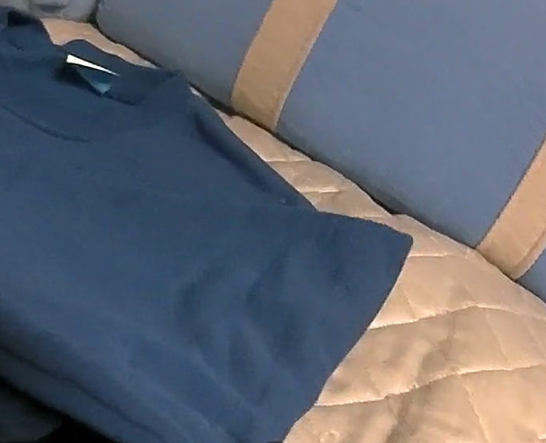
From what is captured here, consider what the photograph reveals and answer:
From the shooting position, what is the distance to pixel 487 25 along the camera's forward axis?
0.40 m

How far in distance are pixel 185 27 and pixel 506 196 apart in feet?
0.94

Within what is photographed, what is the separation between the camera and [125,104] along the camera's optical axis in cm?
40.1

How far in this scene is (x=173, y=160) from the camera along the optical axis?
1.137ft

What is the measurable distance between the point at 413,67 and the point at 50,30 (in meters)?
0.31

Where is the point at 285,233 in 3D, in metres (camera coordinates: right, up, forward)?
(0.006, -0.006, 0.279)

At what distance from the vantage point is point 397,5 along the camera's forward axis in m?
0.41

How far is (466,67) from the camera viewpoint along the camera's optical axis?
15.94 inches

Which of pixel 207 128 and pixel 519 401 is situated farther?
pixel 207 128

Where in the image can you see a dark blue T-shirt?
(38, 219)

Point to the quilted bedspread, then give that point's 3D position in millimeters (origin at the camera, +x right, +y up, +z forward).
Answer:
(472, 379), at (112, -85, 312)

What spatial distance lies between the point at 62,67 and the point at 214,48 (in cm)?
12.6

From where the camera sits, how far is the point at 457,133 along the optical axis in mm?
416

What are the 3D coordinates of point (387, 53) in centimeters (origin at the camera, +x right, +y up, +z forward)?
(8.4, 12.4, 42.2)

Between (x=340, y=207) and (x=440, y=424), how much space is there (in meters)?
0.18

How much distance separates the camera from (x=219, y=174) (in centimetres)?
35.8

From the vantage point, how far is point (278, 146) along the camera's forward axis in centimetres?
46.4
